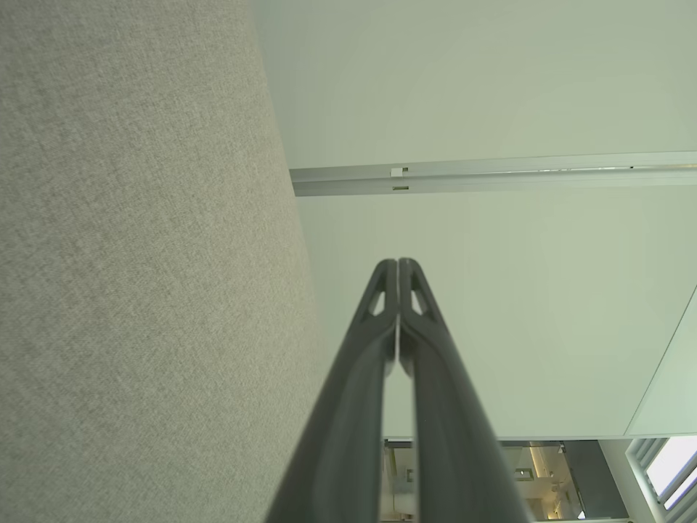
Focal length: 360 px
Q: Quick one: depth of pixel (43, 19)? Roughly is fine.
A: About 14 cm.
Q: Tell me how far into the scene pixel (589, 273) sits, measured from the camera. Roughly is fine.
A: The depth is 76 cm.
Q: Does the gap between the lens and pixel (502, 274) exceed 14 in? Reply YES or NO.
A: YES
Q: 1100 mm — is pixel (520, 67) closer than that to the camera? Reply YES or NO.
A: YES
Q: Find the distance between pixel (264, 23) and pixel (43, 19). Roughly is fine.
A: The distance is about 58 cm.
